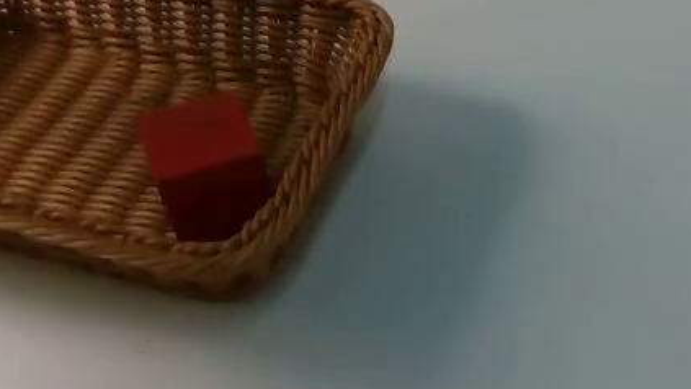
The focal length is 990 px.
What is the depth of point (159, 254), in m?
0.454
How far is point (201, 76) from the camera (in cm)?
58.3
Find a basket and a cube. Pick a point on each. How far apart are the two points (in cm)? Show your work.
Basket: at (353, 53), depth ~ 52.4 cm
Cube: at (205, 157), depth ~ 47.9 cm
Gap across the image ~ 8.9 cm
Depth gap = 52.4 - 47.9 = 4.5 cm
Straight-line distance = sqrt(gap across the image**2 + depth gap**2) = sqrt(8.9**2 + 4.5**2) = 10.0 cm
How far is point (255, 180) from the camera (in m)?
0.489
